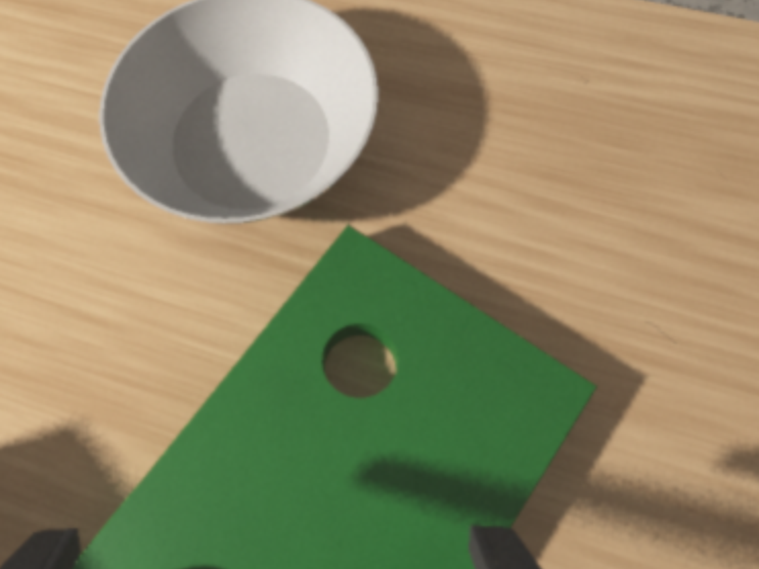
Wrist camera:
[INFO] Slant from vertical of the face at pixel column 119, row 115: 28°
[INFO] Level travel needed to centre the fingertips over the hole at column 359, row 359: 0.05 m
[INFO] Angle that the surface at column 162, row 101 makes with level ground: 52°
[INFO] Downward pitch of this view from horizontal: 70°
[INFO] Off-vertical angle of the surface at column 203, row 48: 36°
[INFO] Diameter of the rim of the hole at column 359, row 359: 0.02 m
